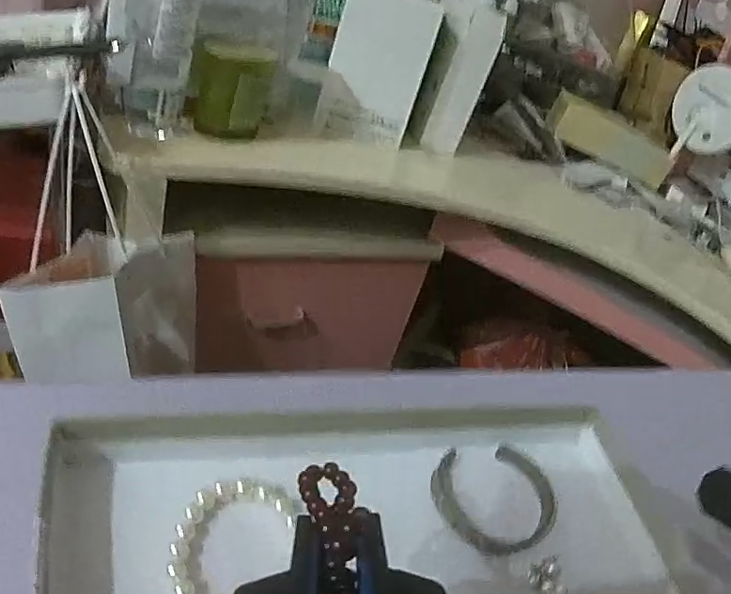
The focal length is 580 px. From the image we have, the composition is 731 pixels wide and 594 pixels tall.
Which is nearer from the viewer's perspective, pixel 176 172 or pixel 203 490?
pixel 203 490

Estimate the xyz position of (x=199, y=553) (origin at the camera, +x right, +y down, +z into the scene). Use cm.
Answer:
(-6.8, 10.3, 21.3)

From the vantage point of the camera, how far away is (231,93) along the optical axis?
0.539 metres

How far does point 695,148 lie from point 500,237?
47.5cm

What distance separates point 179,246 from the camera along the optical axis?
540 mm

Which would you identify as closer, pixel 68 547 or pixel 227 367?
pixel 68 547

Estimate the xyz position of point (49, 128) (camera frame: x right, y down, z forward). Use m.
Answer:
(-0.261, -0.153, 0.423)

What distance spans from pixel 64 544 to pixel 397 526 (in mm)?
148

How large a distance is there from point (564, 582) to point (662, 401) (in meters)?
0.211

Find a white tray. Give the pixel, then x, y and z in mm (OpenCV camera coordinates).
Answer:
[47, 532], at (-119, 84, 179)

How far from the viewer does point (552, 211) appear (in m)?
0.687

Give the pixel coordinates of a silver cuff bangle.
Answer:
(493, 504)

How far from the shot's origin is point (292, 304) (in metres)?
0.692

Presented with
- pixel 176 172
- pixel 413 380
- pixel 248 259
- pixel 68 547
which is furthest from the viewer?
pixel 248 259

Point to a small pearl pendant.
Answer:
[548,579]

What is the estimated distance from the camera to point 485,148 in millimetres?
806

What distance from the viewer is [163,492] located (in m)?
0.229

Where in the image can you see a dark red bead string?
(332, 490)

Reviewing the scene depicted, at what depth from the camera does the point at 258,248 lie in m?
0.620

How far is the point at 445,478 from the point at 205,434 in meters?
0.121

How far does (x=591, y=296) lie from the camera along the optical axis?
2.202ft

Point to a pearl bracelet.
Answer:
[191, 541]
